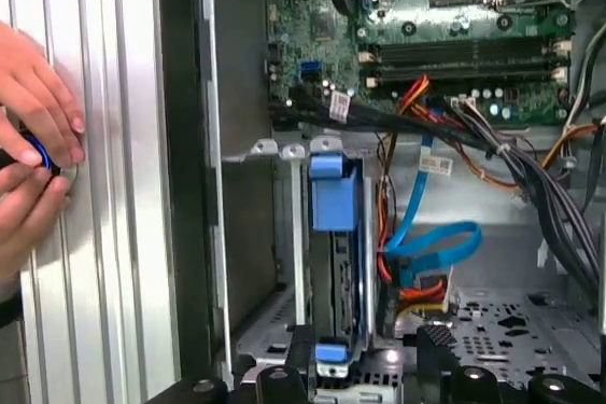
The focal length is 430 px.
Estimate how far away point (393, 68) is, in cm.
34.6
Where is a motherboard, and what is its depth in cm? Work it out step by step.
Pixel: (382, 2)
Opposite edges: (267, 21), (574, 21)
Span in the image = 574 − 267 = 307 px
Physical span ≈ 24.6 cm
Distance from the camera = focal length × physical span / span in the image = 430 × 24.6 / 307 = 34.5 cm
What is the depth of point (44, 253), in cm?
44.6
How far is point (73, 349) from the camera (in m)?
0.449
